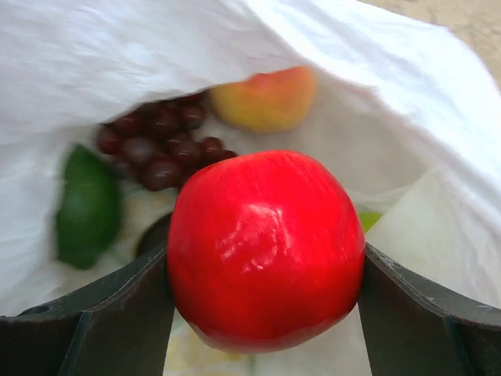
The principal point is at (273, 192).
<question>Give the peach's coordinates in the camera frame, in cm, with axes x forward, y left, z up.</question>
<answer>[23.3, 0.4, 6.5]</answer>
